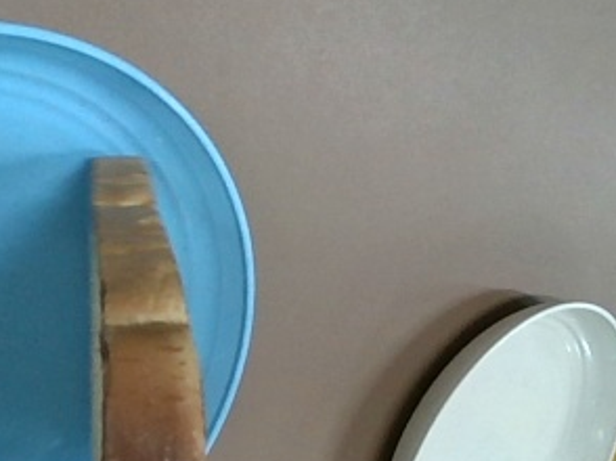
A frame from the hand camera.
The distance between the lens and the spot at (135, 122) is 25.4 cm.
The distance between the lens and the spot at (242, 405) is 34.2 cm.
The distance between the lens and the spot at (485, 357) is 40.7 cm.
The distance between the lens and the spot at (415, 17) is 34.1 cm.
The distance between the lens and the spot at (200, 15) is 27.2 cm.
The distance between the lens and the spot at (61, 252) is 25.7 cm.
